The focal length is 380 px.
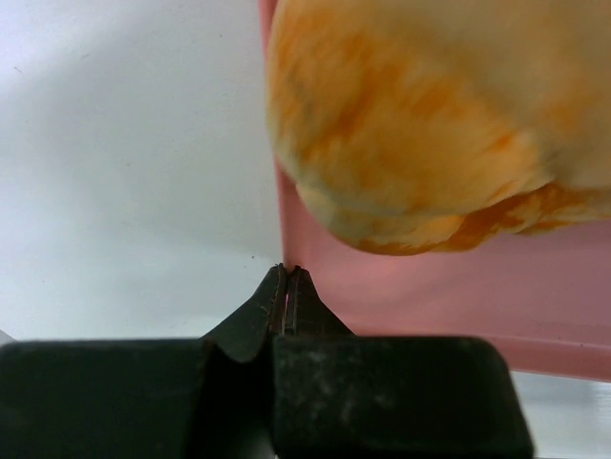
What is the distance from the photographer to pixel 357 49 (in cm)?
7.0

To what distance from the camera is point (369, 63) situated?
7.0 centimetres

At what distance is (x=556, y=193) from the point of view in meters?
0.098

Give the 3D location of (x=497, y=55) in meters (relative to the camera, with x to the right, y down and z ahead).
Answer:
(0.035, -0.032, 0.069)

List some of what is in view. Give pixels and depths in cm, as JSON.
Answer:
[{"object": "pink tray", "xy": [430, 296], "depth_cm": 16.1}, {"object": "bread", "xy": [420, 123], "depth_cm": 7.3}]

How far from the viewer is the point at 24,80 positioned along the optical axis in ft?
0.402

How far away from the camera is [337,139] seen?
0.268ft

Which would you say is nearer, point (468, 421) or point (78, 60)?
point (468, 421)

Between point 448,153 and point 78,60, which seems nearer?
point 448,153

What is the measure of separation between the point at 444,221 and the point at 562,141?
3.0 cm

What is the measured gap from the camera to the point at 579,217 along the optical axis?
4.10 inches

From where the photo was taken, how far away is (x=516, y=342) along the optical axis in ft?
0.557

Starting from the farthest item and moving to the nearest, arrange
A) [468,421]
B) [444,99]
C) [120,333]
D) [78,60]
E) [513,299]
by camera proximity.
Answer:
[120,333] > [513,299] > [78,60] > [444,99] > [468,421]

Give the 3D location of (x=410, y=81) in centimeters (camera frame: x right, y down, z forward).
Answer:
(1.9, -2.8, 7.0)

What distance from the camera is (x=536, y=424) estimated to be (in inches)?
8.55

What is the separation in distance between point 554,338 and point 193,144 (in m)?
0.173

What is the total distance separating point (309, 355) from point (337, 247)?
11.5 cm

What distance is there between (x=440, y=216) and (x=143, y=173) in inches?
4.28
